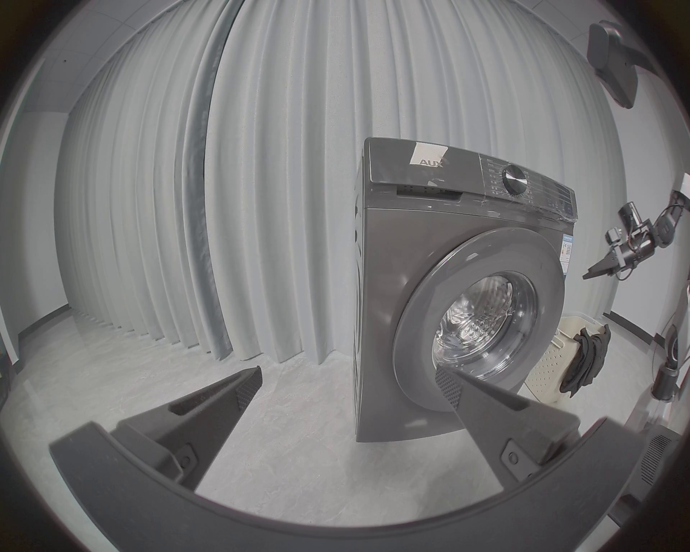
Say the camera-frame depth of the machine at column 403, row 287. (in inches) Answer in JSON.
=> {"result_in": 13.2}
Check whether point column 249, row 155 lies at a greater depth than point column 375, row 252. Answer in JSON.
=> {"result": true}
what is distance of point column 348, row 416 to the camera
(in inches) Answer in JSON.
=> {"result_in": 24.1}
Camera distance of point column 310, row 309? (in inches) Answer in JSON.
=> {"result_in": 32.0}
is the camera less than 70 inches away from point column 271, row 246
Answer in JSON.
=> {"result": true}
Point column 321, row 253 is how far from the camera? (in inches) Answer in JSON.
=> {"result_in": 30.8}
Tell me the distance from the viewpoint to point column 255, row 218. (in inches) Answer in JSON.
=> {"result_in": 26.8}
